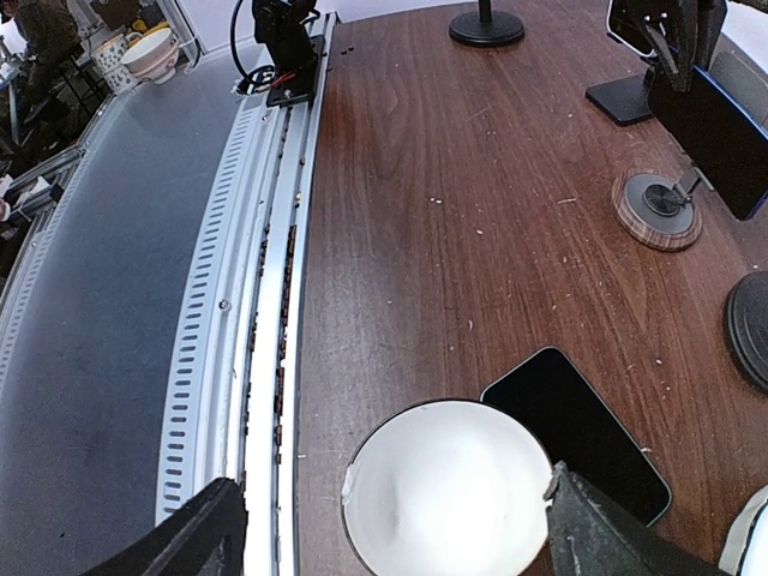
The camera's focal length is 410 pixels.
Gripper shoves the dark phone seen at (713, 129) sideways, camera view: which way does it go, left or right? right
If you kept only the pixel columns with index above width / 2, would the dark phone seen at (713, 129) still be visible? yes
